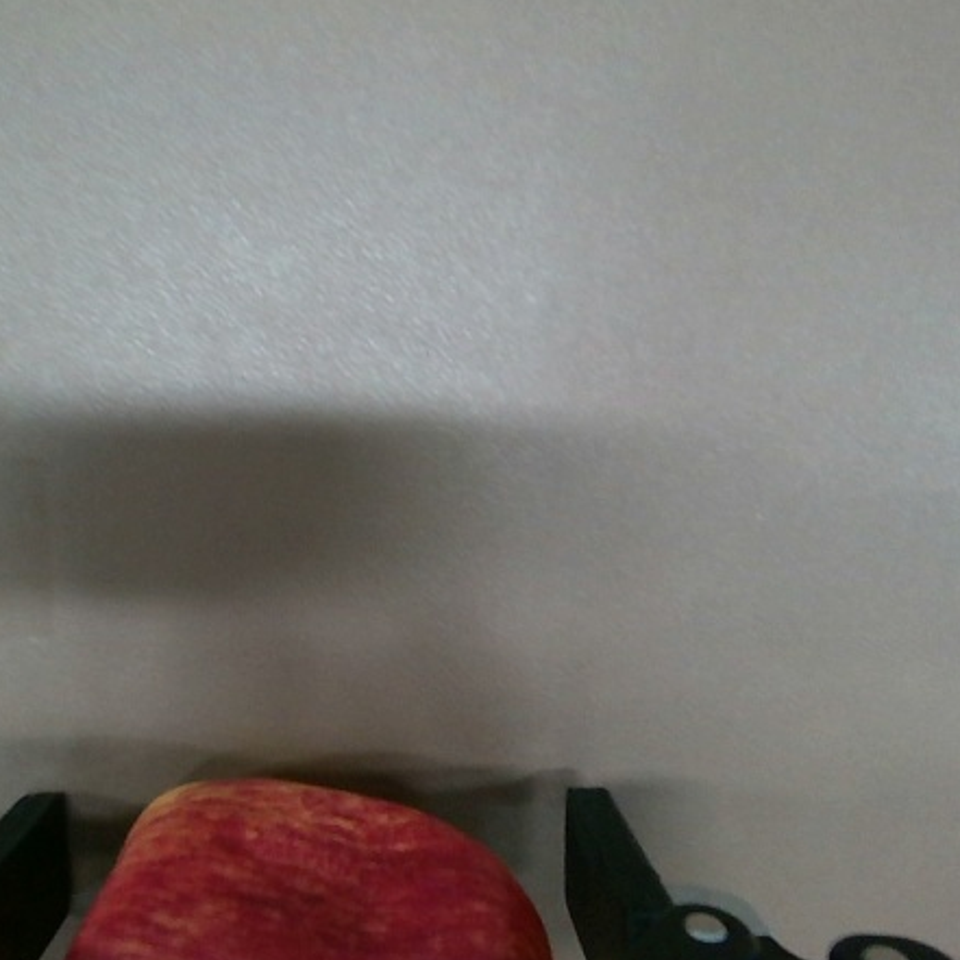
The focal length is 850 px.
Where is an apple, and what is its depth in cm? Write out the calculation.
Position in the image: (253, 891)
Edges: (101, 892), (523, 892)
Apparent span = 523 − 101 = 422 px
Actual span ≈ 6.1 cm
Depth = focal length × actual span ÷ apparent span = 850 × 6.1 ÷ 422 = 12.3 cm
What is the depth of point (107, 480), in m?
0.13
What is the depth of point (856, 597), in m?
0.15
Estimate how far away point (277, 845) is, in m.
0.12
